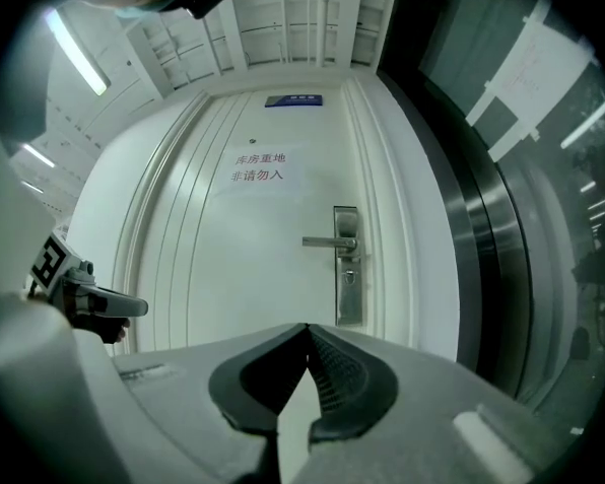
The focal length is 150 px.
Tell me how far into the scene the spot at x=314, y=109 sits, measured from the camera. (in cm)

58.3 cm

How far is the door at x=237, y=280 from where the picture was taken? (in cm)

39.5 cm

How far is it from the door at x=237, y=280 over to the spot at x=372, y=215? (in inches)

16.1 in

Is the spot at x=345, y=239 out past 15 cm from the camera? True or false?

True

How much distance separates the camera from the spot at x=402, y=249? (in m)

0.341 m

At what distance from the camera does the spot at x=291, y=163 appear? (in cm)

48.8 cm

